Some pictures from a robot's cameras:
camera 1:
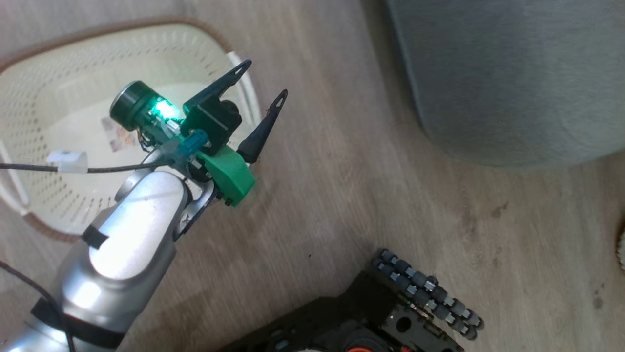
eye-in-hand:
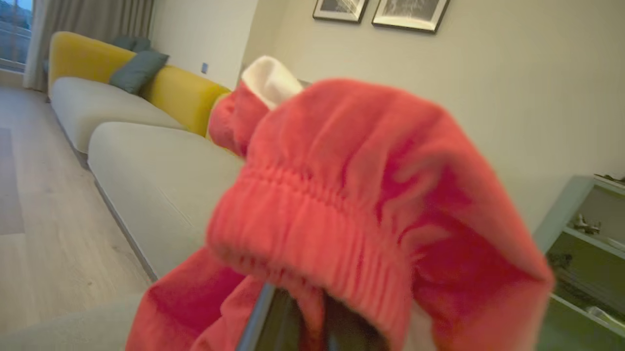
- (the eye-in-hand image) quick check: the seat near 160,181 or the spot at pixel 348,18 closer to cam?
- Closer: the seat near 160,181
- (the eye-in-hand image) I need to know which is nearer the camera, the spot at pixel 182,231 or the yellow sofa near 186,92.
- Pretty sure it's the spot at pixel 182,231.
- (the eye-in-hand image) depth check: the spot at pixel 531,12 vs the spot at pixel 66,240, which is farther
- That's the spot at pixel 531,12.
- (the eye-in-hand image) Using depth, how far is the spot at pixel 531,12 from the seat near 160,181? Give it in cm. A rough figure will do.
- Just about 181 cm.
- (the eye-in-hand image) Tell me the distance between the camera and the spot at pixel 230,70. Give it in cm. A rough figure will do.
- About 208 cm.
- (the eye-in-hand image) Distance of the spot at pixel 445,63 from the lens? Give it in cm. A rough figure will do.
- Roughly 138 cm from the viewpoint.
